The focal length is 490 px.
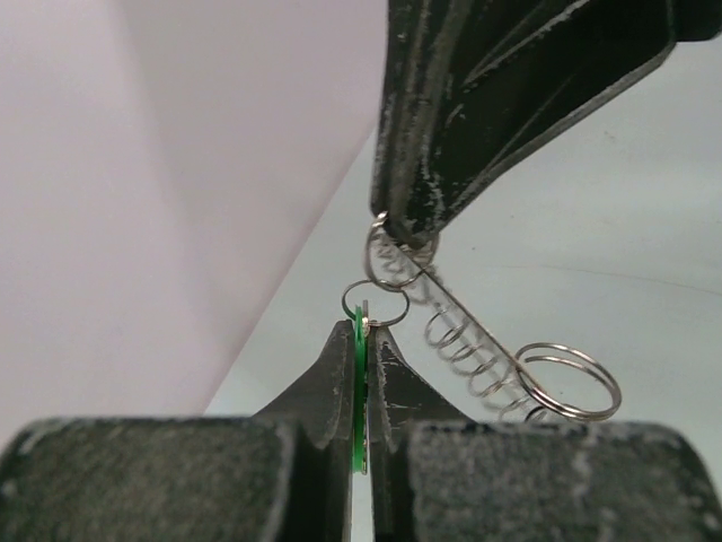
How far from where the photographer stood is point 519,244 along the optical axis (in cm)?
54.6

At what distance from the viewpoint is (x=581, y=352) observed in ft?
1.446

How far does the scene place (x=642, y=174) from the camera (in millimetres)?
494

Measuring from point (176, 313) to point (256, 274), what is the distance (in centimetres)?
13.4

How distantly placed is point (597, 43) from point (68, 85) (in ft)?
2.064

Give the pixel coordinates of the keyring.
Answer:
(377,305)

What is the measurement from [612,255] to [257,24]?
0.571m

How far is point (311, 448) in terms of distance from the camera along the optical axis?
0.042 metres

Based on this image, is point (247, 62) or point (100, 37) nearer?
point (100, 37)

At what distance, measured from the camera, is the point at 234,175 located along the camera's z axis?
0.722 metres

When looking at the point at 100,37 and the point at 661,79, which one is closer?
the point at 661,79

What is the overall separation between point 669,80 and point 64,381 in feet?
2.675

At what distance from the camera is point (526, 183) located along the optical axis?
0.584m

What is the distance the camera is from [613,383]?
413mm

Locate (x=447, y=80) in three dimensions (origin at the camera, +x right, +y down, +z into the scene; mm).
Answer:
(18, -40, 103)

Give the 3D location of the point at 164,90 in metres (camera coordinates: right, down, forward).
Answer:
(-0.259, -0.236, 0.640)

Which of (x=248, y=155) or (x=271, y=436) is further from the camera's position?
(x=248, y=155)

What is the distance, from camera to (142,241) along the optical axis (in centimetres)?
65.8
